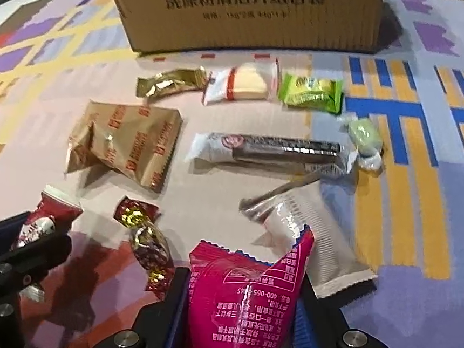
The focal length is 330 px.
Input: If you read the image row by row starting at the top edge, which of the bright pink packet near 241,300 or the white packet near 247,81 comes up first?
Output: The white packet.
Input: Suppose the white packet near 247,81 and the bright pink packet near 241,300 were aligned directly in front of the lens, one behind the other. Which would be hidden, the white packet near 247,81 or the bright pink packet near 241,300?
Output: The white packet.
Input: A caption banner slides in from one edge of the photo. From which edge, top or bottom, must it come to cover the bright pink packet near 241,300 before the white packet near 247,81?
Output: Bottom.
